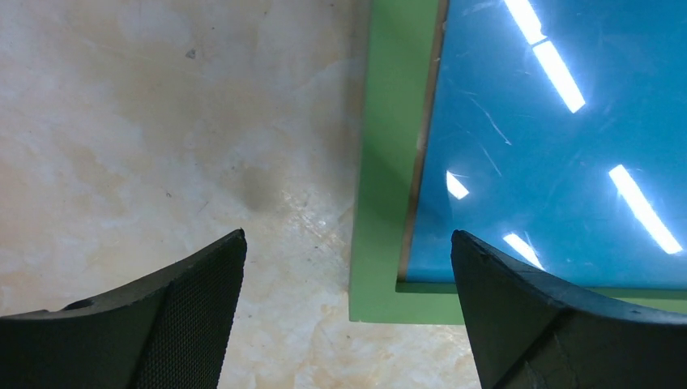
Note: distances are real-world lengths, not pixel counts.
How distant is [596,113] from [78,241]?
0.783ft

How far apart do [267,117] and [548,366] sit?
12.3 cm

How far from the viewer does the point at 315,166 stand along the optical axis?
0.503 feet

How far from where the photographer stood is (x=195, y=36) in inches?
5.02

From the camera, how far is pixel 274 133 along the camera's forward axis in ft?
0.479

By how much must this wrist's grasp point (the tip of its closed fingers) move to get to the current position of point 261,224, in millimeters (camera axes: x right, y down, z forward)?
(-42, -5, 17)

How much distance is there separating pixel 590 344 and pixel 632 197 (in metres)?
0.125

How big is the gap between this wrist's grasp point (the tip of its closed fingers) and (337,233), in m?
0.021

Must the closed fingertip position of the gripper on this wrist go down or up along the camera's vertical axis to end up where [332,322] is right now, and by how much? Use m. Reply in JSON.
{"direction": "down", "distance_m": 0.052}

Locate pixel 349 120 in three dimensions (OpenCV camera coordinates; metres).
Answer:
(0.000, -0.030, 0.144)

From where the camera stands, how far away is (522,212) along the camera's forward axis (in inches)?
6.17

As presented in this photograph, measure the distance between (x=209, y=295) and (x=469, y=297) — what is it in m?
0.089

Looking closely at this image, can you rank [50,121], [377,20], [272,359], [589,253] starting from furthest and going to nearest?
[272,359] → [589,253] → [50,121] → [377,20]

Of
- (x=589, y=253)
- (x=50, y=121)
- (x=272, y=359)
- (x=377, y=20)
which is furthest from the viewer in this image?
(x=272, y=359)

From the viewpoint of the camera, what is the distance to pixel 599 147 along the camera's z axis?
0.472ft

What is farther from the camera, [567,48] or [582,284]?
[582,284]

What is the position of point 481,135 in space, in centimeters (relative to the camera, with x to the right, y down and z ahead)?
(5.3, -2.4, 14.1)

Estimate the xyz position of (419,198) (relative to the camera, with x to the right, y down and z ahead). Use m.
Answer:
(0.031, 0.002, 0.154)

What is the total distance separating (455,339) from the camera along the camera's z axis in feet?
0.670

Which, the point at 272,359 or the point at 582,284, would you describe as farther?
the point at 272,359

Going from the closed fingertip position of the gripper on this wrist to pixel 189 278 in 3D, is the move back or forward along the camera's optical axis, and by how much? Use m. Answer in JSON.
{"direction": "back", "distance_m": 0.053}

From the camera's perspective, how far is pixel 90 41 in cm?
12.8

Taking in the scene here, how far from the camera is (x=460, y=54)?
12.6 centimetres

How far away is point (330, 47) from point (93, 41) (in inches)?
3.47

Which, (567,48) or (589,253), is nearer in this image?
(567,48)

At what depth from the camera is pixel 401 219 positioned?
0.506ft
